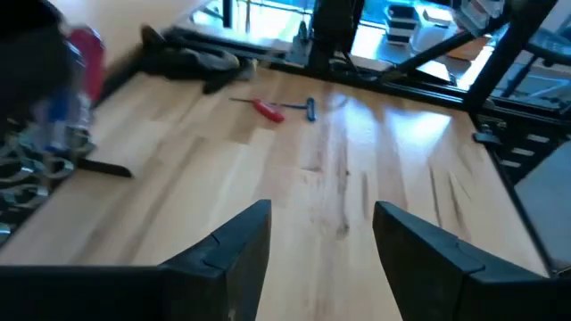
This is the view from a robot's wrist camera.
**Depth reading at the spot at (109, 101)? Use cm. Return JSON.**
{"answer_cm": 52.0}

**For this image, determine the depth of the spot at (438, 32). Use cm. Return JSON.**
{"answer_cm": 290.9}

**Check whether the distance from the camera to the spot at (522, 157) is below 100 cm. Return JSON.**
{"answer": true}

